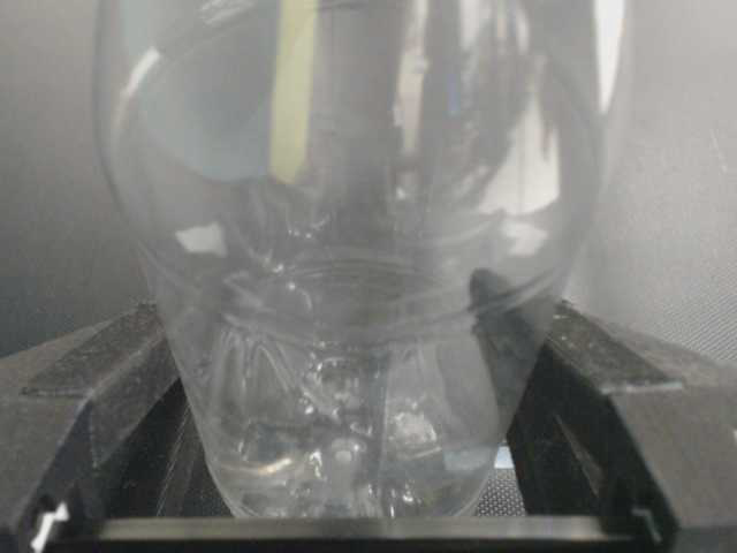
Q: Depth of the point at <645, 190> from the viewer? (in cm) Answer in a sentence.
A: It's about 20.7cm away.
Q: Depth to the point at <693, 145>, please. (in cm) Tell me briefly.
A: Looks like 21.3cm.
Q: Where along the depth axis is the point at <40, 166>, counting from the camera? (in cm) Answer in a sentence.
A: It's roughly 20.3cm from the lens.
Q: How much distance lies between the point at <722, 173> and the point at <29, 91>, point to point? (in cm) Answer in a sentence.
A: My estimate is 20.4cm.
